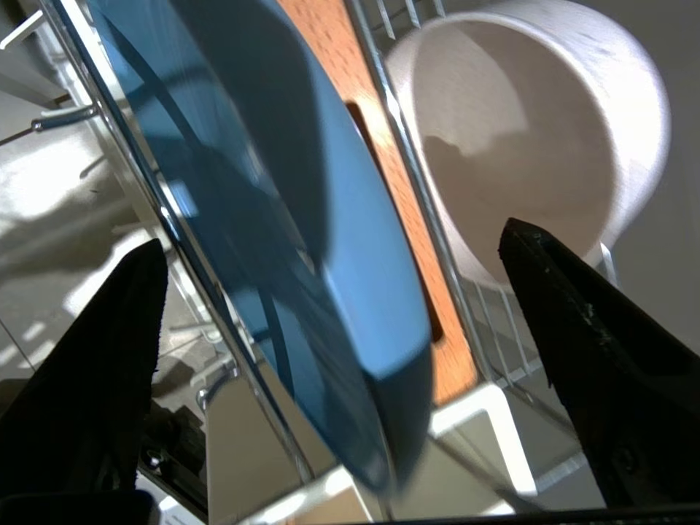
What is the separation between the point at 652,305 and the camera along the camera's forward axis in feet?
1.182

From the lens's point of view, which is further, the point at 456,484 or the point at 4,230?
the point at 4,230

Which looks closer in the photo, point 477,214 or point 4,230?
point 477,214

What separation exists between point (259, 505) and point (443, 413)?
0.304ft

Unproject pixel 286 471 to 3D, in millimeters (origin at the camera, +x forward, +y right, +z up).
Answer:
(217, -30, -96)

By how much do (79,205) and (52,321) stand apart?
0.610 feet

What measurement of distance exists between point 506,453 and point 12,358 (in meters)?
0.744

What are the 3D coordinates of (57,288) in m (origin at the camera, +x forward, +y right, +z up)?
(0.677, -0.439, -0.038)

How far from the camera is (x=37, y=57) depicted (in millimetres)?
464

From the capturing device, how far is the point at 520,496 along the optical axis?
0.252 meters

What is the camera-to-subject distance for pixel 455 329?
223 millimetres

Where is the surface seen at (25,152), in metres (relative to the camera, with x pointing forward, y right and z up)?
(0.627, -0.453, 0.153)

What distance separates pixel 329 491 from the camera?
0.687 ft

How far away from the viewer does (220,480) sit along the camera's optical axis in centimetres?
23.2

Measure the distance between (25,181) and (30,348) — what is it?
25.5cm

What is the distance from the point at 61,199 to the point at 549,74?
0.677 metres

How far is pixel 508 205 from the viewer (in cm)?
23.0

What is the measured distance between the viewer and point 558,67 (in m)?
0.173

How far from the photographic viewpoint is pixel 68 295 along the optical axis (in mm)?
685

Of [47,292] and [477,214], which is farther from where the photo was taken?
[47,292]

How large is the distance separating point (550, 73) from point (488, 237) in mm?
81
